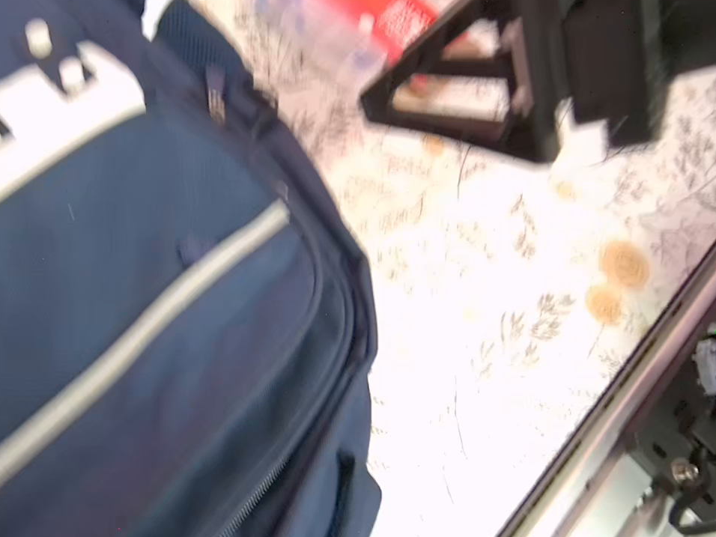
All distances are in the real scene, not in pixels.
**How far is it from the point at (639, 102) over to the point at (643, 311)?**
Approx. 28.9 centimetres

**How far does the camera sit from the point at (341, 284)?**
Approx. 26.5 centimetres

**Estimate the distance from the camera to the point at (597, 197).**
Approx. 47.2 centimetres

